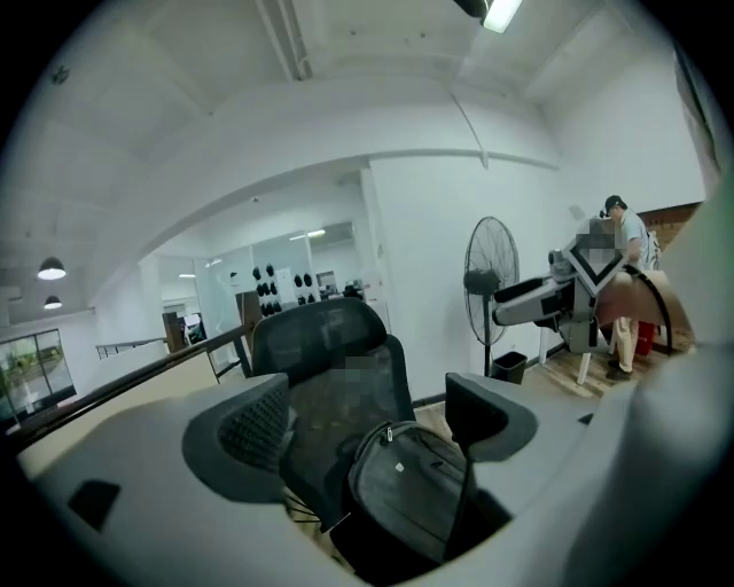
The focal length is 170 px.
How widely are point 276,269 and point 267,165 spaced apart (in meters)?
2.335

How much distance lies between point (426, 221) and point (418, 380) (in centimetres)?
130.4

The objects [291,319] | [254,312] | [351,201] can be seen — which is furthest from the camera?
[351,201]

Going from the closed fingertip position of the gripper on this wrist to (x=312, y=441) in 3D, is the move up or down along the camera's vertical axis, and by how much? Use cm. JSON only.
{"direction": "down", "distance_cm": 32.9}

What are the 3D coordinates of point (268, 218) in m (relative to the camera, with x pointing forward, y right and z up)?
(3.027, -2.029, 1.476)

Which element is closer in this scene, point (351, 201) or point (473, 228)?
point (473, 228)

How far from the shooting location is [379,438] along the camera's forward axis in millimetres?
400

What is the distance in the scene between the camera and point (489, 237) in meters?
0.916

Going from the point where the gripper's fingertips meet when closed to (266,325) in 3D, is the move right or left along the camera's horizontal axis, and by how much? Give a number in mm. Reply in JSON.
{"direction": "left", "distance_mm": 228}

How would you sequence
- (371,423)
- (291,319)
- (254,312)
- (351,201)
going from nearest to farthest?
(291,319) → (371,423) → (254,312) → (351,201)

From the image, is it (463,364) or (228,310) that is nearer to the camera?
(463,364)

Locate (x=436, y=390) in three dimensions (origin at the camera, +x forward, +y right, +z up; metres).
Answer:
(1.380, 0.593, -0.887)

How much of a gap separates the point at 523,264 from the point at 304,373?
1853 millimetres

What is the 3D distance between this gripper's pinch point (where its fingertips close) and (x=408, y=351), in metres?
1.337

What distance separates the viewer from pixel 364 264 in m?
3.219

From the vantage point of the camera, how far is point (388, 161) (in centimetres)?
118.1

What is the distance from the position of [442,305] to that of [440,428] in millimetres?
968

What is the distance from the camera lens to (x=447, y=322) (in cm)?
131.7

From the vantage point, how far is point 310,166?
1142mm

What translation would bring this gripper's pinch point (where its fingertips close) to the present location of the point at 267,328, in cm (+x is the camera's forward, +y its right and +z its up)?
(22.1, -22.4, -2.4)

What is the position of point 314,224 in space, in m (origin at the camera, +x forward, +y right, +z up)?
(3.097, -1.060, 1.298)

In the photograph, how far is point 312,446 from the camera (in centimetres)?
34.0

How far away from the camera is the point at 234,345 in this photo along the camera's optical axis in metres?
1.068

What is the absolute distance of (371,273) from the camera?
2.373 meters

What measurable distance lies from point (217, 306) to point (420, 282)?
425.9 centimetres

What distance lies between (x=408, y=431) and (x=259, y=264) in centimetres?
369.7
